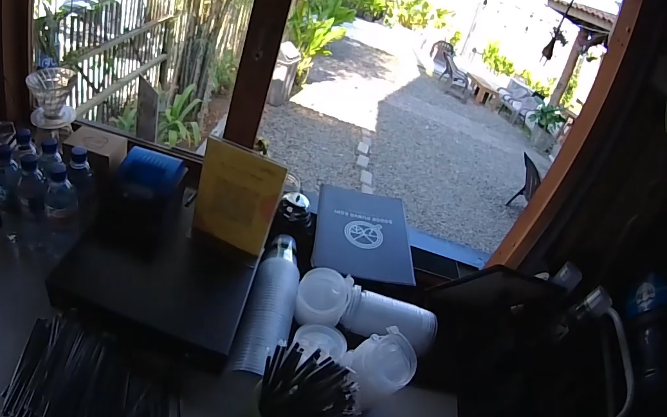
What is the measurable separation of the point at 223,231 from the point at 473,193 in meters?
3.977

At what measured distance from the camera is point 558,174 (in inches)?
33.58

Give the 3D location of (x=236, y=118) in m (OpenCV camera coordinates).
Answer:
(-0.213, -0.202, 0.847)

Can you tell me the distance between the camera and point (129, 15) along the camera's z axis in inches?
102.74

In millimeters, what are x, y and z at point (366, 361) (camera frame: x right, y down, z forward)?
(63, 249, 618)

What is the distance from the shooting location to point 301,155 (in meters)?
3.542

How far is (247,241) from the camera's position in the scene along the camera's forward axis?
2.453 feet

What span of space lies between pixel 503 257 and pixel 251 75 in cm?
77.8

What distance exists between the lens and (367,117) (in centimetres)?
498.7

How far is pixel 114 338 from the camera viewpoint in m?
0.564

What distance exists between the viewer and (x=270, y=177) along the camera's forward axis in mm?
664

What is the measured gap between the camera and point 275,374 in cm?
50.9

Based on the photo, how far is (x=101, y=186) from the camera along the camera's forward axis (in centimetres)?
65.3

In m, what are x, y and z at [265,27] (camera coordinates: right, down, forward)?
(-0.124, -0.365, 0.732)
